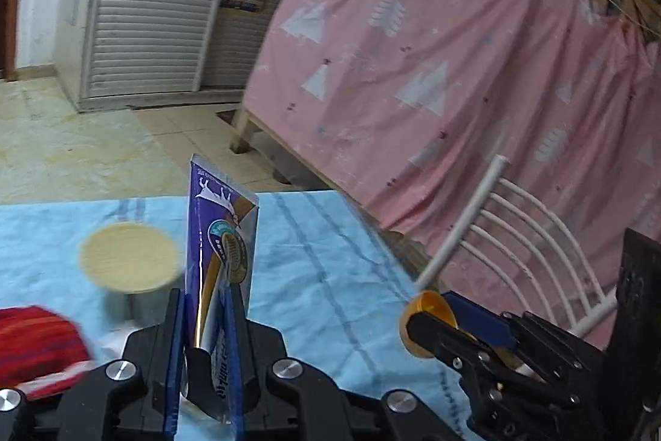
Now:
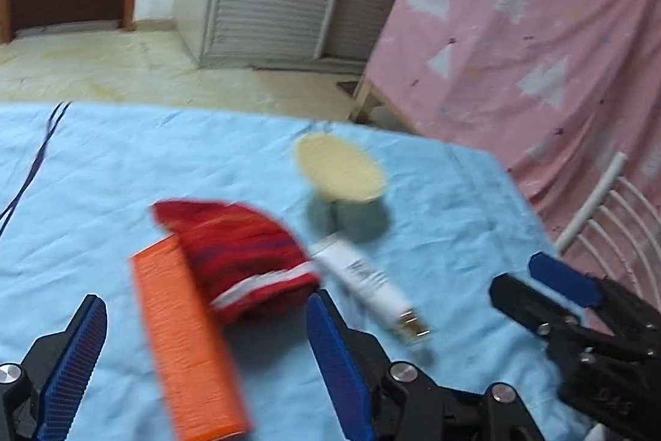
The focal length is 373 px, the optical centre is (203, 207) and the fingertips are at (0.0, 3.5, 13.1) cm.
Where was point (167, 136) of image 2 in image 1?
out of view
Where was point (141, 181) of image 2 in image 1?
out of view
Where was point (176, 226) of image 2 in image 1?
out of view
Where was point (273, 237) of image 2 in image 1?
[57, 339]
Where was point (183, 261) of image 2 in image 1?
out of view
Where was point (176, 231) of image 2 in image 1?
out of view
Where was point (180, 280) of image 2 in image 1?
out of view
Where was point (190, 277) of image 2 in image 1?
out of view
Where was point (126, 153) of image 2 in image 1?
out of view
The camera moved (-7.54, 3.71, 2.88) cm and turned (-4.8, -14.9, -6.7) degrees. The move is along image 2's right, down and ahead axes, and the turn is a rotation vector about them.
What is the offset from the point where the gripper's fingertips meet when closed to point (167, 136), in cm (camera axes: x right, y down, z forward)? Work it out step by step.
Match in image 1: out of view, so can't triangulate
Depth by eye ≈ 26.9 cm
Right of the camera = (x − centre x) × depth ÷ focal length = (167 − 203) × 26.9 ÷ 373 = -2.6 cm
Down from the camera = (y − centre y) × depth ÷ focal length = (136 − 207) × 26.9 ÷ 373 = -5.1 cm
From the fingertips = (right, down, depth) − fingertips = (-2.6, -5.1, 26.9) − (0.0, 3.5, 13.1) = (-2.6, -8.6, 13.8) cm
Between the fingers? no
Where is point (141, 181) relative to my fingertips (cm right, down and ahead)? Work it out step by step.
Match in image 1: out of view, so can't triangulate
Depth by eye ≈ 23.5 cm
Right of the camera = (x − centre x) × depth ÷ focal length = (141 − 203) × 23.5 ÷ 373 = -3.9 cm
Down from the camera = (y − centre y) × depth ÷ focal length = (181 − 207) × 23.5 ÷ 373 = -1.6 cm
From the fingertips = (right, down, depth) − fingertips = (-3.9, -1.6, 23.5) − (0.0, 3.5, 13.1) = (-3.9, -5.1, 10.4) cm
Between the fingers? no
